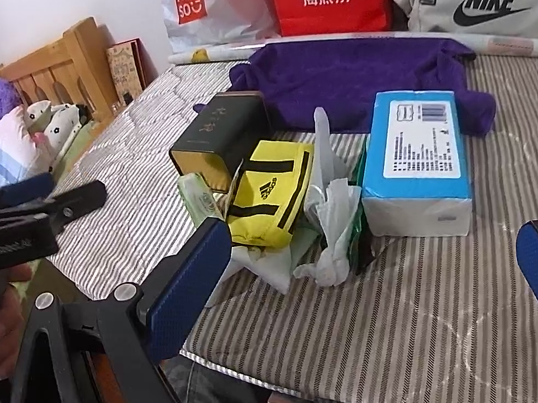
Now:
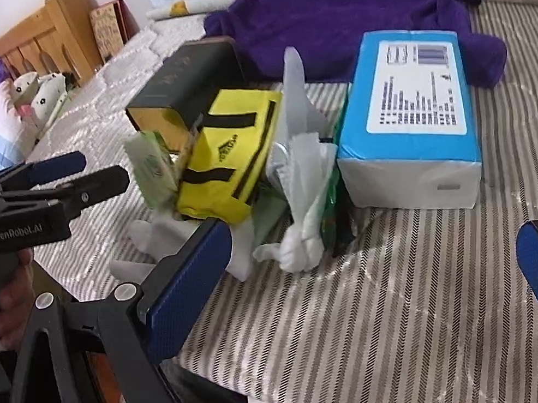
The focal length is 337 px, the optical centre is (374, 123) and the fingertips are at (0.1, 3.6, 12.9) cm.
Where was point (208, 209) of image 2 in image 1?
[258, 237]
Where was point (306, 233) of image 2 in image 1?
[337, 255]
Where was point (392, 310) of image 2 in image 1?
[404, 314]
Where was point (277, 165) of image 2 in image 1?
[314, 203]
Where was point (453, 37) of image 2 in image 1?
[451, 96]
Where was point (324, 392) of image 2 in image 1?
[352, 380]
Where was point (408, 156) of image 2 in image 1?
[416, 195]
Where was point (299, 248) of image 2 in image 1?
[330, 267]
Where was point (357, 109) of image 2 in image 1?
[374, 159]
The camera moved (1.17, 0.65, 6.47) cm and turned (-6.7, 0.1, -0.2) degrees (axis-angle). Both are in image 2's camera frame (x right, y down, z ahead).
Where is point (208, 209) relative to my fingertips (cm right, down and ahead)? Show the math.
Match in image 1: (258, 237)
Lens distortion: too large to triangulate
Estimated depth ≈ 19.0 cm
Right of the camera ≈ -10.5 cm
Down from the camera ≈ 5.4 cm
From the fingertips = (right, down, depth) − fingertips = (-10.5, 5.4, 19.0) − (0.1, 3.6, 12.9) = (-10.6, 1.8, 6.1) cm
Between the fingers? no
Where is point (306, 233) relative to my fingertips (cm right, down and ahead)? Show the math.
Match in image 1: (337, 255)
Lens distortion: small
Corrected for the turn = (337, 255) rotated by (6.7, -0.1, 0.2) degrees = (337, 211)
Disparity in x = 337 − 306 = 31 px
Pixels from centre = 337 − 374 = -37 px
Depth = (focal length × move right − pixels from centre × move ahead) ÷ disparity = (337 × 1.17 − (-37) × 6.47) ÷ 31 = (394.29 − (-239.39)) ÷ 31 = 633.68 ÷ 31 = 20.4 cm
Right of the camera ≈ -4.3 cm
Down from the camera ≈ 7.0 cm
From the fingertips = (right, down, depth) − fingertips = (-4.3, 7.0, 20.4) − (0.1, 3.6, 12.9) = (-4.4, 3.4, 7.5) cm
Between the fingers? no
